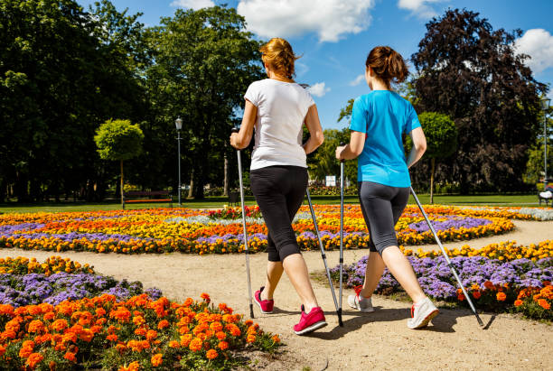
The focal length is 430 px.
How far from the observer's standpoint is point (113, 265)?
5.93m

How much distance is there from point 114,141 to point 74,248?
11.7 meters

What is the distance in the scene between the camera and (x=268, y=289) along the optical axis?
3.38 meters

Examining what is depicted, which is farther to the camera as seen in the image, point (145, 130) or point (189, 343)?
point (145, 130)

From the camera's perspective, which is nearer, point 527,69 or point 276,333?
point 276,333

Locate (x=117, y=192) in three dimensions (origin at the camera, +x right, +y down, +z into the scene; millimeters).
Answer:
(-15348, 696, 40969)

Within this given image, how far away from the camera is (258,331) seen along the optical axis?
2.71m

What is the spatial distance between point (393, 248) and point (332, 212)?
10.4 m

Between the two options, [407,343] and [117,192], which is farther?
[117,192]

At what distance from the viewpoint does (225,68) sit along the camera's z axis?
2983 cm

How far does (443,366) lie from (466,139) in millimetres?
33938

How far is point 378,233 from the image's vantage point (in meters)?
2.94

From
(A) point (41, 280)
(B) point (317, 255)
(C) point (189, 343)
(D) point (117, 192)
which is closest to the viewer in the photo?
(C) point (189, 343)

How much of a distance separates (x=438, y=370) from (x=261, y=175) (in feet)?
5.15

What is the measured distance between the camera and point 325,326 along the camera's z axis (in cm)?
287

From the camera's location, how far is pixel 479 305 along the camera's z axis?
369cm

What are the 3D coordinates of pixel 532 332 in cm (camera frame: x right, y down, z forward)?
(180, 104, 299)

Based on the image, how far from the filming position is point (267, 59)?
294cm

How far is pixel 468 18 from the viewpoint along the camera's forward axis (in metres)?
34.1

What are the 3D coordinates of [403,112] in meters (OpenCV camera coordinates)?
(0.93, -0.53, 3.10)

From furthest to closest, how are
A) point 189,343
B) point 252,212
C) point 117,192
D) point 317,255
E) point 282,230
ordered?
point 117,192
point 252,212
point 317,255
point 282,230
point 189,343

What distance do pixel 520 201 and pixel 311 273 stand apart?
63.3 ft

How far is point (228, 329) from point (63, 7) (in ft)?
96.9
